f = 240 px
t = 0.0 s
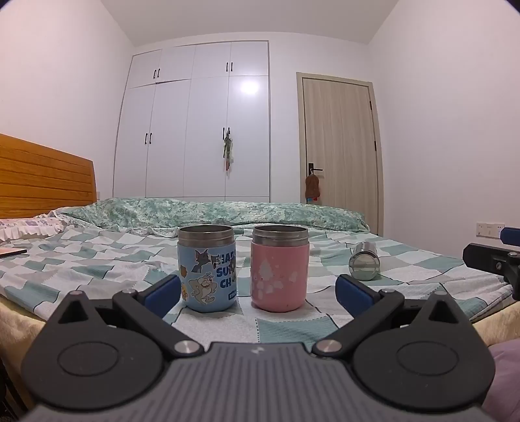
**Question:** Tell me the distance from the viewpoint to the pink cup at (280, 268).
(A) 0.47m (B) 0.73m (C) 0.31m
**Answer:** C

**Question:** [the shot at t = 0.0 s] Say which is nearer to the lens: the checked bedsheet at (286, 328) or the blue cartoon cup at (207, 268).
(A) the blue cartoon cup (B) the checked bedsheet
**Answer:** B

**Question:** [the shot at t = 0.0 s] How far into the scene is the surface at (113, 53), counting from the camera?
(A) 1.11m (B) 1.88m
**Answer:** B

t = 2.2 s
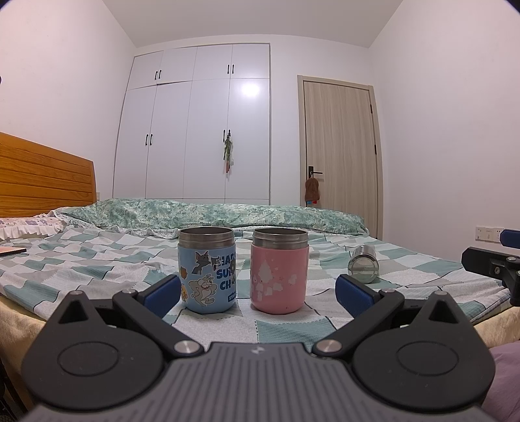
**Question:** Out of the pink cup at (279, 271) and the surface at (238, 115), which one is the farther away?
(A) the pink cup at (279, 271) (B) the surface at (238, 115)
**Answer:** B

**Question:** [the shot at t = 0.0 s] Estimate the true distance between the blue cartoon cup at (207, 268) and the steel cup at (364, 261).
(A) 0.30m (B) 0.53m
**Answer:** A

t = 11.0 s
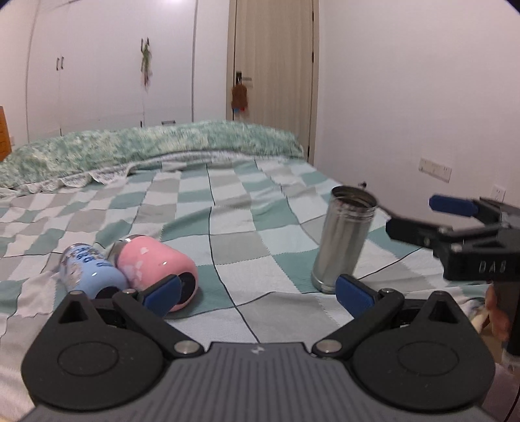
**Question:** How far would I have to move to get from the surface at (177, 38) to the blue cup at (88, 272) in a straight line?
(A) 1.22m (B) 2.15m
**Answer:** B

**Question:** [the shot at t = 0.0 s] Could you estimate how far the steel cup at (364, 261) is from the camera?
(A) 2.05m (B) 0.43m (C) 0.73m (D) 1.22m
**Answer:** B

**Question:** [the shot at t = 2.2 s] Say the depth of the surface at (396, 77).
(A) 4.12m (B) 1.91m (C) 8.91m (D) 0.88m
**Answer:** B

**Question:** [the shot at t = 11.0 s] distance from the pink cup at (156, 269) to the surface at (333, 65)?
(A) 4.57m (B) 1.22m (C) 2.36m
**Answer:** C

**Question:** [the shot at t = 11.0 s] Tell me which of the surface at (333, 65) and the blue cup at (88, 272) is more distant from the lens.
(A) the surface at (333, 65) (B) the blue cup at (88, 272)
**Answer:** A

